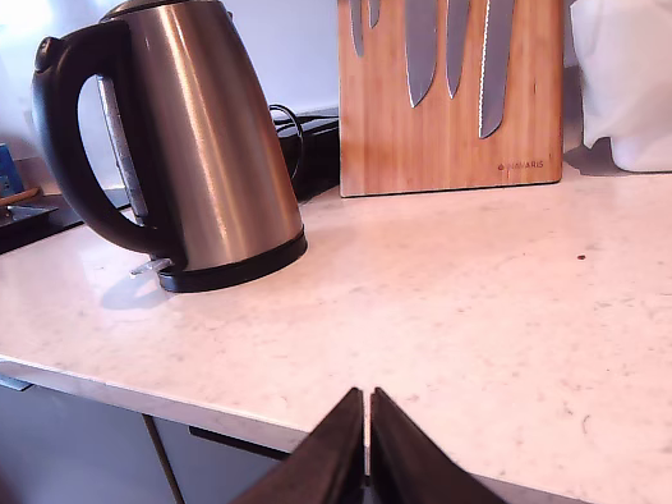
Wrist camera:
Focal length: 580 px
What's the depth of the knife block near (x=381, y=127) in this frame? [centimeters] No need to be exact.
approx. 74 centimeters
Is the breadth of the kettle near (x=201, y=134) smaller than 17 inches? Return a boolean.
true
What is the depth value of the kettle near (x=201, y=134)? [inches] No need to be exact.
approx. 19 inches
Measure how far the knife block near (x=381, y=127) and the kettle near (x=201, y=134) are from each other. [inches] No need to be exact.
approx. 12 inches
